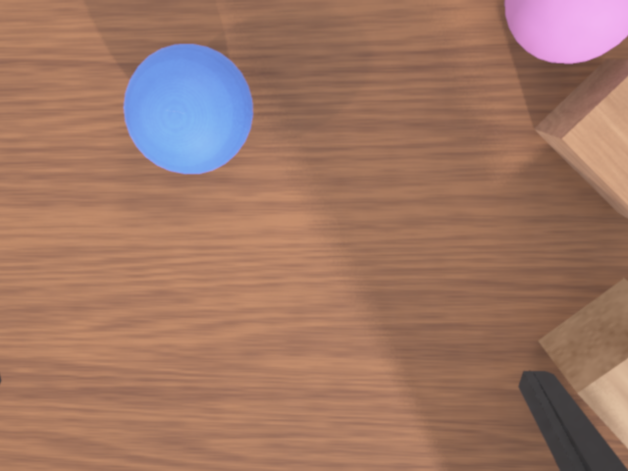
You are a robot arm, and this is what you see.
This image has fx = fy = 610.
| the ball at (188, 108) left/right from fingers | left 2.2 cm |
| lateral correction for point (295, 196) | right 1.2 cm |
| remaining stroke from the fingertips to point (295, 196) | 12.1 cm |
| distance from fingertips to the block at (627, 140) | 14.8 cm |
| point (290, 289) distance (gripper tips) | 12.8 cm |
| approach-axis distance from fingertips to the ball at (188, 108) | 9.2 cm |
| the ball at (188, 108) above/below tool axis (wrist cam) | up 2.1 cm |
